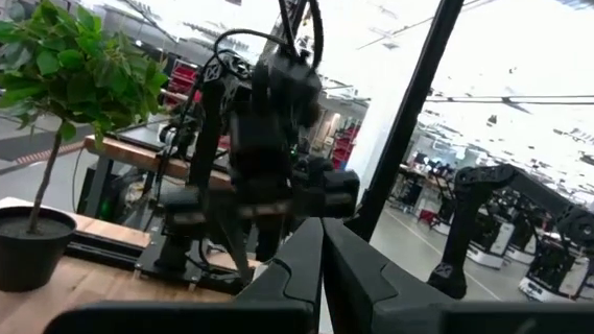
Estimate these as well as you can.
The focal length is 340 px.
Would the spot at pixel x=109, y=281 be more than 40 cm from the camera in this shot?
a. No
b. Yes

b

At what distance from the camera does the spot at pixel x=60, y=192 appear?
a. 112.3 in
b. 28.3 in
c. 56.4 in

a

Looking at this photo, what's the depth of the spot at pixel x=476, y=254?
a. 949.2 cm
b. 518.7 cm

b

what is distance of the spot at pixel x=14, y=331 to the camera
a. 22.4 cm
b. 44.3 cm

b

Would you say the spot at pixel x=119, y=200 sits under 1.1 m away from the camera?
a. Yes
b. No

b

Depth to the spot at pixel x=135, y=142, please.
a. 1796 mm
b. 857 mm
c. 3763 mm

a

